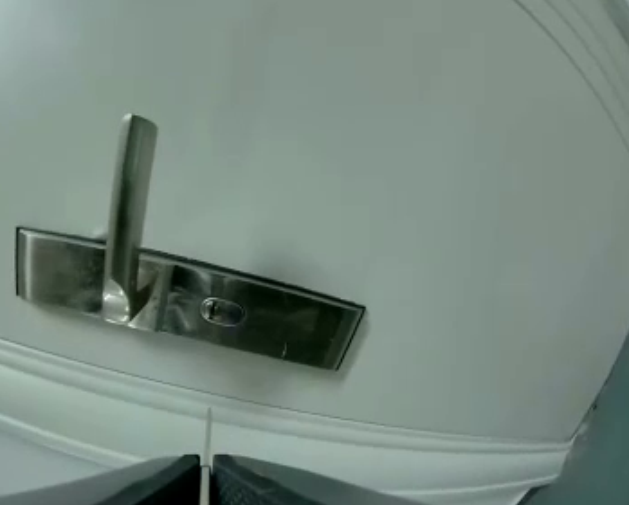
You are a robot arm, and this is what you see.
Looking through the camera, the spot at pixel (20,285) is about 15 cm away.
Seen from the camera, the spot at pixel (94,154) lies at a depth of 17 cm.
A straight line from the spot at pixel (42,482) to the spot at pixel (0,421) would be 15 cm long.
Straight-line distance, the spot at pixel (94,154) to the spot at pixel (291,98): 16 cm.
